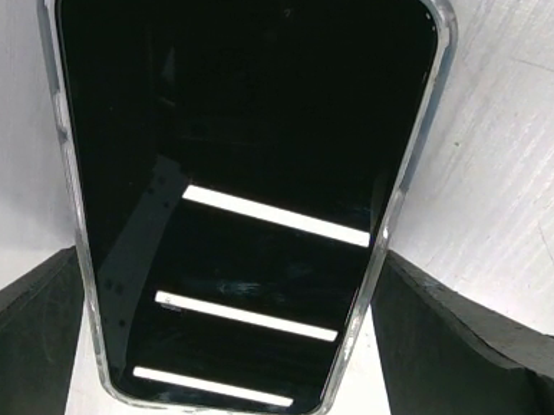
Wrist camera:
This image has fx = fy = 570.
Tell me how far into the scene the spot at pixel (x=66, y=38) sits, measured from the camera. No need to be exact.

10 centimetres

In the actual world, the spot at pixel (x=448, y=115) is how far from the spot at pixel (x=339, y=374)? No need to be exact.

9 centimetres

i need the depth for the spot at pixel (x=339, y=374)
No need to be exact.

17 centimetres

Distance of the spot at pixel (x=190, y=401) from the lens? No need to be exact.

18 centimetres

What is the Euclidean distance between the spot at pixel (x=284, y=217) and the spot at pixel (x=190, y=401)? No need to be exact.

8 centimetres

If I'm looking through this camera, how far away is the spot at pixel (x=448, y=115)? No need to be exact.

12 centimetres

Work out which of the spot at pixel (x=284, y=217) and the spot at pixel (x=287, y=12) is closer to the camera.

the spot at pixel (x=287, y=12)

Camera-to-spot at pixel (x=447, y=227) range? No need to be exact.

14 centimetres

